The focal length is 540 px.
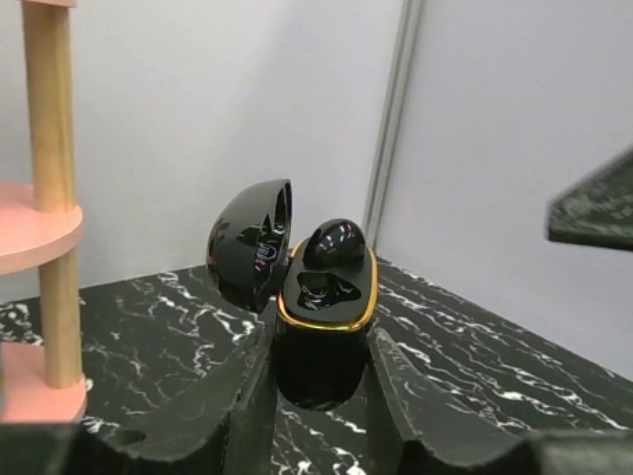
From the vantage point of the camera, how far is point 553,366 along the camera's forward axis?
2.286 ft

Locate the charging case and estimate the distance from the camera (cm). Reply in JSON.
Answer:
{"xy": [324, 298], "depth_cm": 12.5}

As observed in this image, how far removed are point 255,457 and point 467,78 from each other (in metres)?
0.883

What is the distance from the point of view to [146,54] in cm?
67.6

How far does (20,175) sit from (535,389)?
65.6 centimetres

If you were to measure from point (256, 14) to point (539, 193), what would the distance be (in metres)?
0.486

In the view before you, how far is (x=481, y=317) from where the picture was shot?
0.802m

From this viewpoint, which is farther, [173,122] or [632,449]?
[173,122]

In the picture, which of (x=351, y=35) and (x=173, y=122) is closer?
(x=173, y=122)

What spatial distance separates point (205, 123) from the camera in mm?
764

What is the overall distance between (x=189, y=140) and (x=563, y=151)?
0.534 metres

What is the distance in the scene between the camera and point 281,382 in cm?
13.1

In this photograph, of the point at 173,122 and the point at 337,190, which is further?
the point at 337,190

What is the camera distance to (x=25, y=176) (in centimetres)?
63.0

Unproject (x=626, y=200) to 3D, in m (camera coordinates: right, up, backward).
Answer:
(0.113, 0.014, -0.194)

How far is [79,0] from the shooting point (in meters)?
0.606

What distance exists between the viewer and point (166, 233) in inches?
30.81

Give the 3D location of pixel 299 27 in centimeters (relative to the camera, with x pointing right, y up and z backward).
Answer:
(-2.4, 30.9, -81.3)

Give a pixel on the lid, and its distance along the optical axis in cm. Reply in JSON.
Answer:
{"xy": [248, 237], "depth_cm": 11.8}
